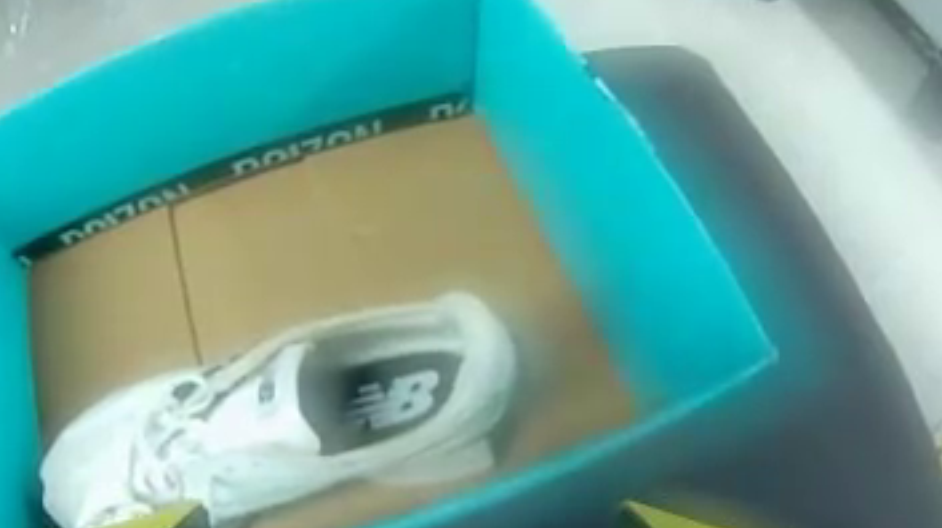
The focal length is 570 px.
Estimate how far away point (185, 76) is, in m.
0.304
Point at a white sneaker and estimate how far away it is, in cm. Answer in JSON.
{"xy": [393, 396], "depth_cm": 29.5}
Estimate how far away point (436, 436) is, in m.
0.254
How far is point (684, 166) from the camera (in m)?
0.419
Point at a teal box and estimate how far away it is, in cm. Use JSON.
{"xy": [345, 49], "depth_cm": 33.4}
